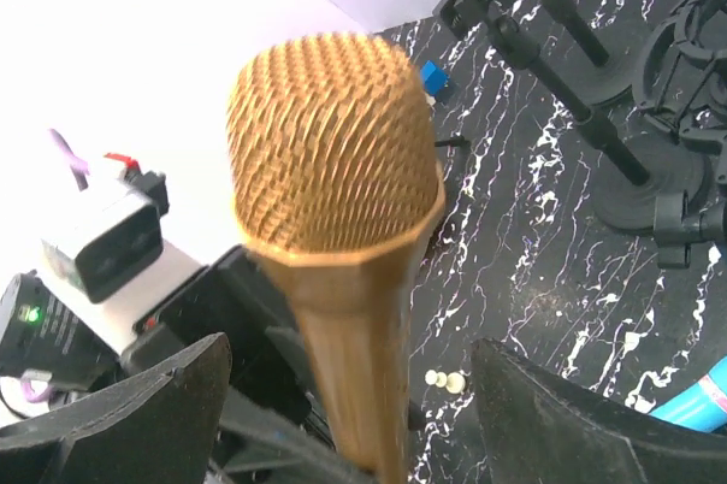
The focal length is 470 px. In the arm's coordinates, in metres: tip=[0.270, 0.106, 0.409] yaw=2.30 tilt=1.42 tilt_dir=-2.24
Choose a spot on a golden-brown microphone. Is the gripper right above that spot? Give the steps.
Golden-brown microphone: pixel (337, 183)
Going straight down, the gripper lands at: (709, 456)
Offset right in the picture ≈ 0.056 m (measured parallel to the ground, though from here the point appears left of the landing spot)
Offset up in the picture ≈ 0.002 m
Picture right, in the arm's axes = (cos(yaw), sin(yaw)) = (cos(2.30), sin(2.30)) = (-0.666, 0.746)
Picture up, in the arm's axes = (-sin(yaw), cos(yaw)) = (-0.746, -0.666)
Move = offset right × picture right + offset up × picture up = 0.056 × (-0.666, 0.746) + 0.002 × (-0.746, -0.666) = (-0.039, 0.040) m
New position = tip + move = (0.270, 0.106) + (-0.039, 0.040) = (0.231, 0.146) m
Distance to move = √((-0.039)² + 0.040²) = 0.056 m
Lined up (within 0.02 m)? 0.056 ≥ 0.02, so no
